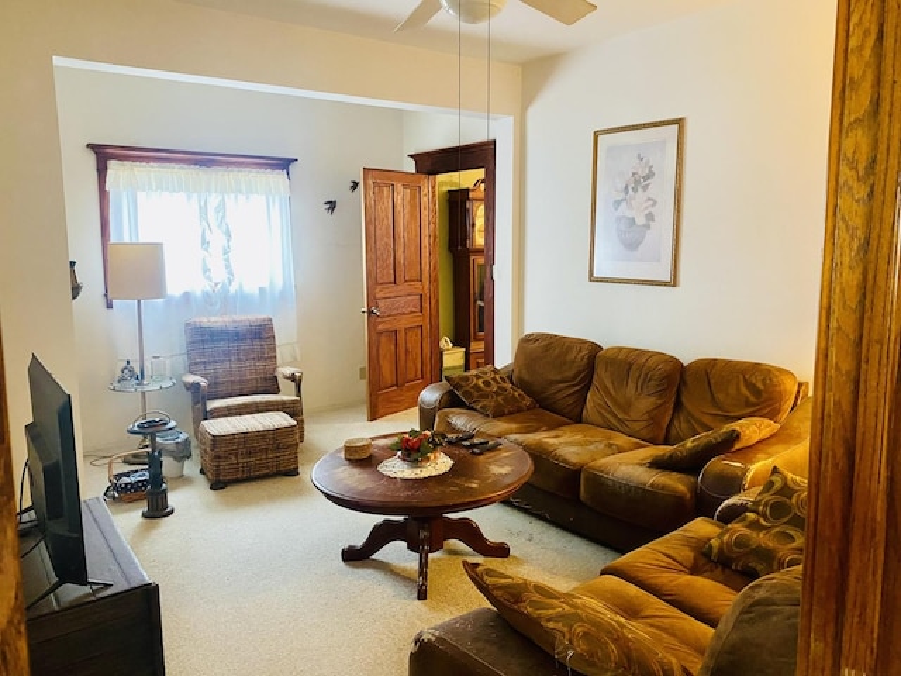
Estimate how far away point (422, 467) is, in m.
2.97
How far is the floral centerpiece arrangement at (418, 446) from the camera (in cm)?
299.6
